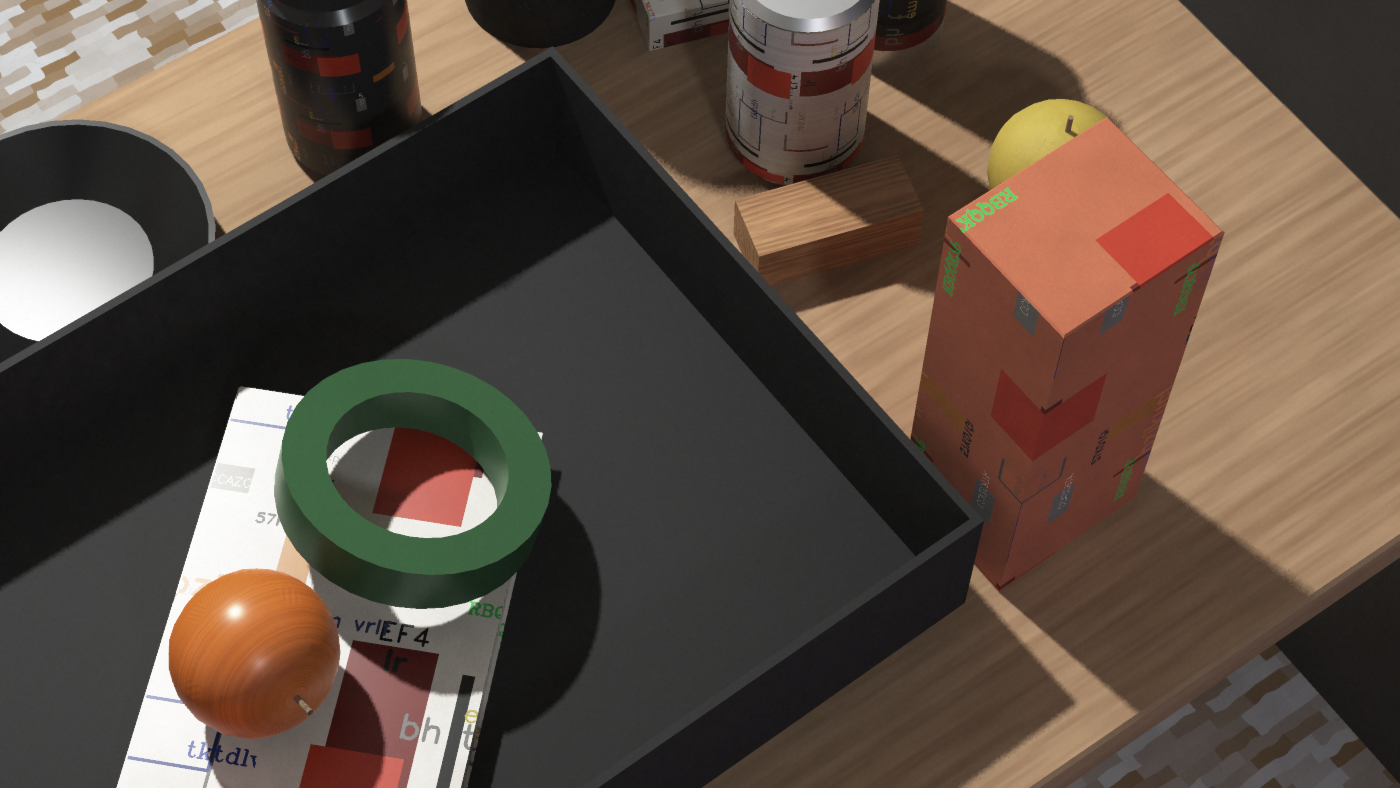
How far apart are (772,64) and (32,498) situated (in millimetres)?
374

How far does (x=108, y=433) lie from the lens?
3.674 feet

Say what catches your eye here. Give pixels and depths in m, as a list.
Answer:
- block (828, 221): 1.153 m

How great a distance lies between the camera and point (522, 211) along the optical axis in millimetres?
1183

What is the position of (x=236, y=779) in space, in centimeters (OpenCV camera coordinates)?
(-18.6, 15.5, 101.9)

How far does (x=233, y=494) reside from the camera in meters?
1.08

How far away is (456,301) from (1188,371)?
333 millimetres

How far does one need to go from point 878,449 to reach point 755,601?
85 mm

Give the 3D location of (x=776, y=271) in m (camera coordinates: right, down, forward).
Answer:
(0.035, -0.056, 1.158)

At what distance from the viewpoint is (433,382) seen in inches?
42.48

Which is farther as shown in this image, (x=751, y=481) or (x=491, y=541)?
(x=751, y=481)

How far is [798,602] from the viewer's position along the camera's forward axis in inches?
42.60

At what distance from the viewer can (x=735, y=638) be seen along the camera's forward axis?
1.07 metres

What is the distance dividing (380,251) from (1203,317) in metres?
0.38

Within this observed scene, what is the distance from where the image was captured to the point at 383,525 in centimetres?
107.8

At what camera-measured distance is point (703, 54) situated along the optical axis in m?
1.24

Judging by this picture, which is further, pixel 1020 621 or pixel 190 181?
pixel 190 181

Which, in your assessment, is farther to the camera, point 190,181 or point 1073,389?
point 190,181
